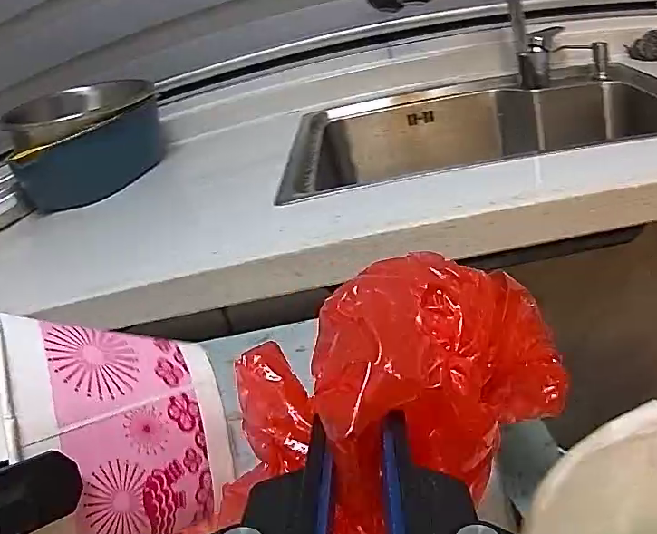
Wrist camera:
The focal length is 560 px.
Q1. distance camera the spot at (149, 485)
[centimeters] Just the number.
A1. 17

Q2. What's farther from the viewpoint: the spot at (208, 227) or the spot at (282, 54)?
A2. spot at (282, 54)

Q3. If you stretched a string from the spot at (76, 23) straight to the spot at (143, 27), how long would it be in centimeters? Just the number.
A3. 15

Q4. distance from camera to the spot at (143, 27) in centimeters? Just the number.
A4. 97

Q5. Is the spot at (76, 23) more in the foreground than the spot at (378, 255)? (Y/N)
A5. N.

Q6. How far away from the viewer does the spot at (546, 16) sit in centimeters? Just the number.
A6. 94

